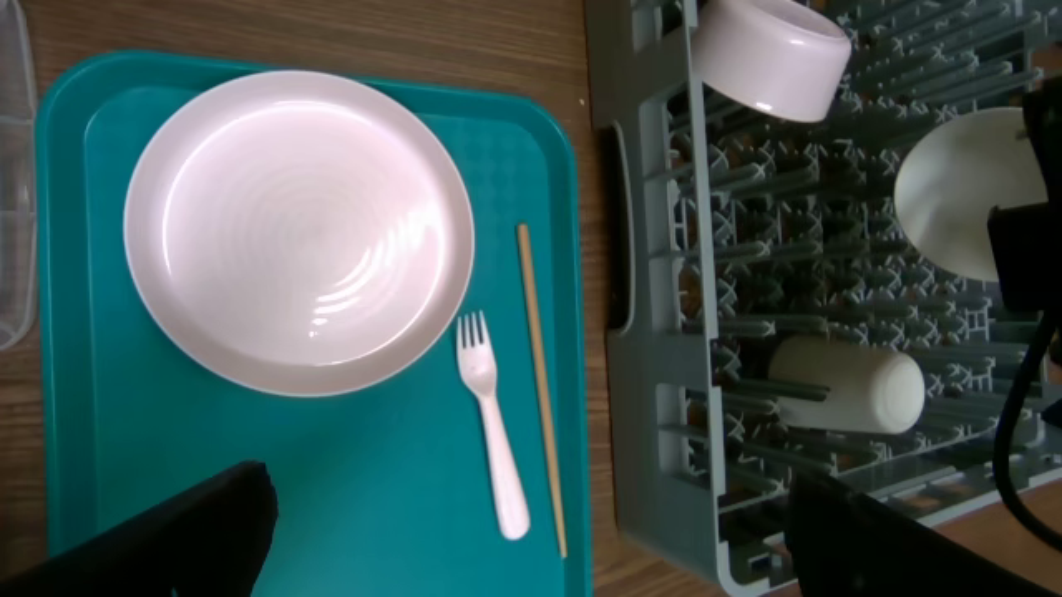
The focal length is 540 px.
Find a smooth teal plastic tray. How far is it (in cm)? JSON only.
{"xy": [374, 453], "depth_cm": 33.7}
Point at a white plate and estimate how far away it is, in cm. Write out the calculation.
Position in the image: (301, 209)
Edges: (299, 72), (299, 395)
Size in the image = 395 - 72 = 323 px
True size ≈ 18.4 cm
Distance = focal length * true size / size in the image = 540 * 18.4 / 323 = 30.8 cm
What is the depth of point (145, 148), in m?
0.290
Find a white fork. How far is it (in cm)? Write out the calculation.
Position in the image: (477, 365)
Edges: (466, 315), (515, 540)
Size in the image = sqrt((515 - 466)^2 + (540 - 315)^2) = 230 px
True size ≈ 15.8 cm
Distance = focal length * true size / size in the image = 540 * 15.8 / 230 = 37.1 cm
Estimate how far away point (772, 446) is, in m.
0.453
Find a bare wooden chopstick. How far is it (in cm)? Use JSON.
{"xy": [521, 229], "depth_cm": 37.6}
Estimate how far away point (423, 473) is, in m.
0.350
